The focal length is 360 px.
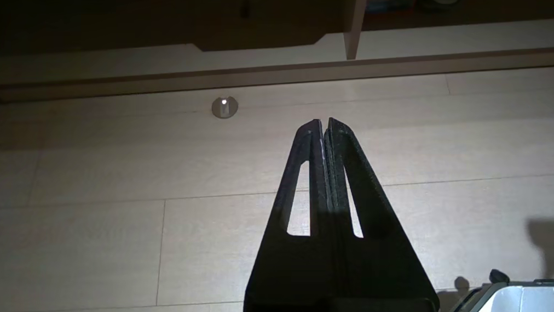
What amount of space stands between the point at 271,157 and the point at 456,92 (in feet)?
1.413

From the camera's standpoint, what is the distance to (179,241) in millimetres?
704

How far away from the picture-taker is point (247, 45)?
763 mm

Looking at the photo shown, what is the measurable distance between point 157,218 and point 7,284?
0.988 ft

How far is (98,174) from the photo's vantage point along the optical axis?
76.5 cm

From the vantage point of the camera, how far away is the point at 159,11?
2.666 feet

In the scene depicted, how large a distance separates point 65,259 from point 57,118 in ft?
1.037

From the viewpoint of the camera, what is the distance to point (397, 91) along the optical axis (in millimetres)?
778

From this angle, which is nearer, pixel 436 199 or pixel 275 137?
pixel 436 199

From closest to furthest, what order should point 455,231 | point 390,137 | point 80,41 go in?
point 455,231 → point 390,137 → point 80,41

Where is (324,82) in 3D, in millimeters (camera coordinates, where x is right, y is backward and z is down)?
(109, -799, -166)

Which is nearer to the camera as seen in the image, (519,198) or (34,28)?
(519,198)

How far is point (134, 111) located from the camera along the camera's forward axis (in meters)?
0.810

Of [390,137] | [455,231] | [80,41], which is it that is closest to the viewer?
[455,231]

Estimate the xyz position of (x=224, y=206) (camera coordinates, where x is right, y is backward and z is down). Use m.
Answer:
(-0.104, -0.722, 0.099)

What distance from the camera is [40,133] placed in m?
0.810

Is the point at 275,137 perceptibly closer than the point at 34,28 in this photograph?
Yes

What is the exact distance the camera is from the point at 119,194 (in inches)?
29.43

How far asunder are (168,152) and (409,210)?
1.664 feet

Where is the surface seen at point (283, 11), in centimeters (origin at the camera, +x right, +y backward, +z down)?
(1.5, -78.9, -32.3)

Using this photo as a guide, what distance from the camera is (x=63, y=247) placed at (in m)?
0.719

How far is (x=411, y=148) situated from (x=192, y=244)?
48.0 centimetres

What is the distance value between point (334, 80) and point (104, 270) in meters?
0.605
